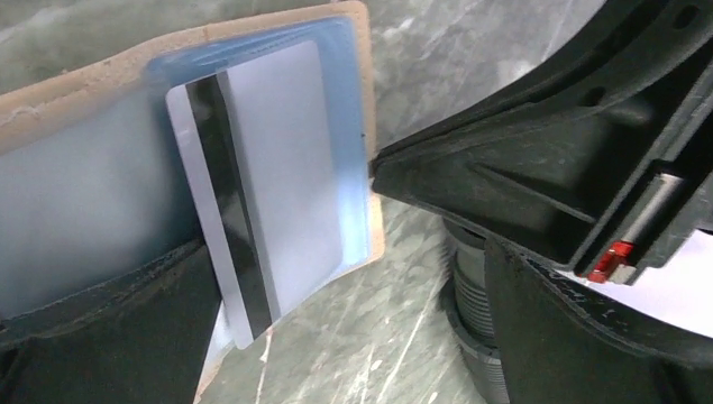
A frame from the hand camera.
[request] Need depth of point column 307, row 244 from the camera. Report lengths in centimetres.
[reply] 17 cm
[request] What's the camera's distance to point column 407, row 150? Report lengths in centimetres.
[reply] 18 cm
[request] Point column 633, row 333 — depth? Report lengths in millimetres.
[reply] 75 mm
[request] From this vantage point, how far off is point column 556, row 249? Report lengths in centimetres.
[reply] 18 cm
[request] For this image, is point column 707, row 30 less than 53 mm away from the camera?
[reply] No
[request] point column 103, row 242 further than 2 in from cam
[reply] Yes
